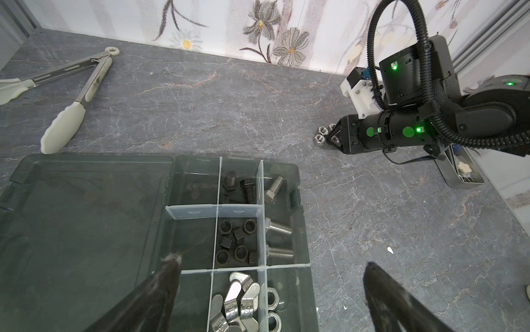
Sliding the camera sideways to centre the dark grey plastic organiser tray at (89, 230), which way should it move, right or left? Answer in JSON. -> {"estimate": "left"}
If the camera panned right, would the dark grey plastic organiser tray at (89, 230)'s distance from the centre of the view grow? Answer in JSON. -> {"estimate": "yes"}
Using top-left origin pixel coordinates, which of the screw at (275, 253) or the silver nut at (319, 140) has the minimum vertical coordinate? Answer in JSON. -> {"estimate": "the silver nut"}
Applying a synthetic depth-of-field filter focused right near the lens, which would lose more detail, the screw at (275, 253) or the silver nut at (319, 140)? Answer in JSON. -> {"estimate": "the silver nut"}
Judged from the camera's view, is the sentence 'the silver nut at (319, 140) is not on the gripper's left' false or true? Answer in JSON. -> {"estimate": "true"}
